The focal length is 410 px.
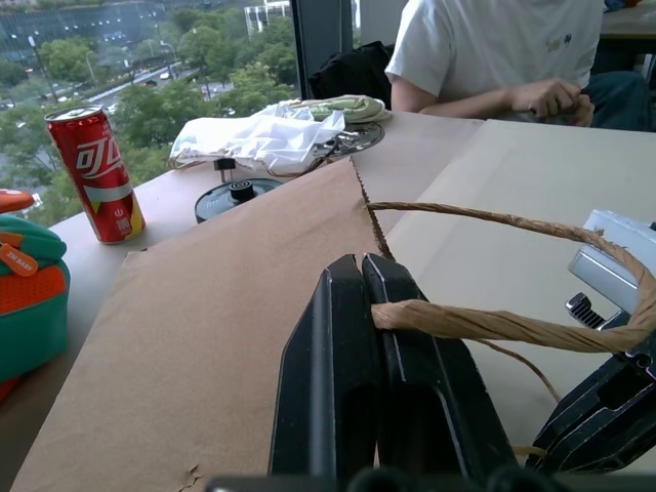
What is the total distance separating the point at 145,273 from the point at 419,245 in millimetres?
253

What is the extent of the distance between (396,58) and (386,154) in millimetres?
392

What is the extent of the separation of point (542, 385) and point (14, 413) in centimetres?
34.7

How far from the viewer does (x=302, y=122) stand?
584 millimetres

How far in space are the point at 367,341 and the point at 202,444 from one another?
71 millimetres

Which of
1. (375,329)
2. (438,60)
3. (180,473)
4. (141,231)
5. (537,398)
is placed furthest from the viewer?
(438,60)

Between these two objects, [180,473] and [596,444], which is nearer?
[180,473]

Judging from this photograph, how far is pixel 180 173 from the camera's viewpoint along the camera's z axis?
59.4 centimetres

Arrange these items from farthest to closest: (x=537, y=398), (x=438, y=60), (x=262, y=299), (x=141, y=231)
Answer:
(x=438, y=60) > (x=141, y=231) > (x=537, y=398) > (x=262, y=299)

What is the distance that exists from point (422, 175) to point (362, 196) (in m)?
0.39

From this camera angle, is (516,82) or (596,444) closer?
(596,444)

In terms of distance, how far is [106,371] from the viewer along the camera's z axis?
14.7 centimetres

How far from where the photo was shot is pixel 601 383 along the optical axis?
15.5cm

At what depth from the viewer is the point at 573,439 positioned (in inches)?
6.06

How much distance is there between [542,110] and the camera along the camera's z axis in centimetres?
77.4

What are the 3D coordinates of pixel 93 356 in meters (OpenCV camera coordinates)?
(-0.091, 0.042, 0.157)

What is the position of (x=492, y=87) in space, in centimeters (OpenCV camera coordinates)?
(35.8, -34.7, 85.8)

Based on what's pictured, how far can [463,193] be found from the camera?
46.8 centimetres

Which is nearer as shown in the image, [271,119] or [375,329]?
[375,329]

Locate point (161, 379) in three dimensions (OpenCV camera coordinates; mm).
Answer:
(-54, 43, 133)

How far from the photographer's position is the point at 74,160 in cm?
39.9

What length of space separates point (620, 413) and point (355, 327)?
13.7 centimetres

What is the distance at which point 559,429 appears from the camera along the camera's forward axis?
0.534 feet
